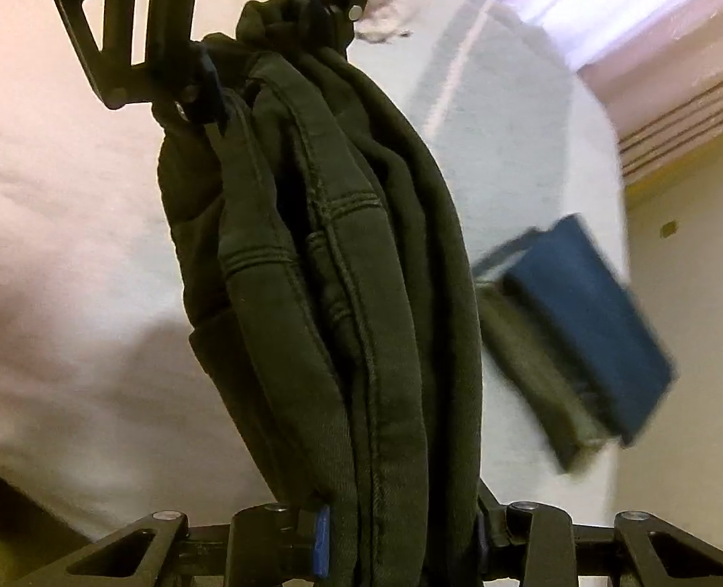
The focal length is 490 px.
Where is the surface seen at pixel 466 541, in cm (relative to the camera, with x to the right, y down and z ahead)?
(2.2, 5.2, 9.3)

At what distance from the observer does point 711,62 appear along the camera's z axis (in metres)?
1.613

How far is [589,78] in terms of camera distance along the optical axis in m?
1.966

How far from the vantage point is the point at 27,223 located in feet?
1.465

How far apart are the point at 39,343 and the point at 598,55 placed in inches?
90.67

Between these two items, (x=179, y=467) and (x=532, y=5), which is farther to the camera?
(x=532, y=5)

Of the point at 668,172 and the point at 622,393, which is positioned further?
the point at 668,172

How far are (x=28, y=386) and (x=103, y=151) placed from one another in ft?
0.956

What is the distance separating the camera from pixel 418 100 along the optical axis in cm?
89.8

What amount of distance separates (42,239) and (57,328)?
0.339 feet

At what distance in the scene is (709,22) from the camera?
59.36 inches

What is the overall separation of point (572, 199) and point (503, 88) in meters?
0.328

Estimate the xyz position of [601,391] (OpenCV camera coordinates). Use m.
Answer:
(0.364, 0.140, 0.671)

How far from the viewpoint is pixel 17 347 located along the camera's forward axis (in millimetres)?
398

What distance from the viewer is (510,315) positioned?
27.24 inches

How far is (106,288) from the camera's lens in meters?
0.473

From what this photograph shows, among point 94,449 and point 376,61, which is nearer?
point 94,449

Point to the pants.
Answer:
[348, 275]
